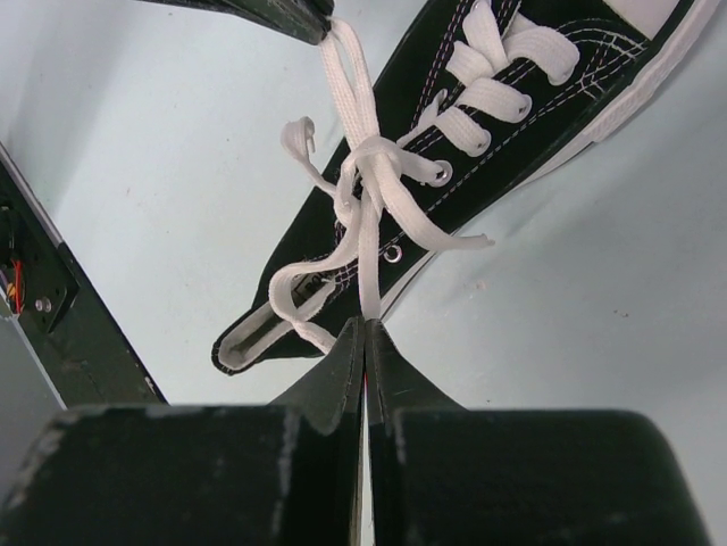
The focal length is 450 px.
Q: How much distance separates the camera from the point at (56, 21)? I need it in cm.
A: 34.3
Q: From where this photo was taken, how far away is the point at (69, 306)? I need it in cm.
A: 38.0
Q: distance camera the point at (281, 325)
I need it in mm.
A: 195
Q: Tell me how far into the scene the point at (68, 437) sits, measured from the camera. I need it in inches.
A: 1.3
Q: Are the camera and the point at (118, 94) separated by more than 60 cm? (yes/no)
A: No.
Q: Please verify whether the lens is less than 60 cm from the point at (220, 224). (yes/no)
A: Yes.
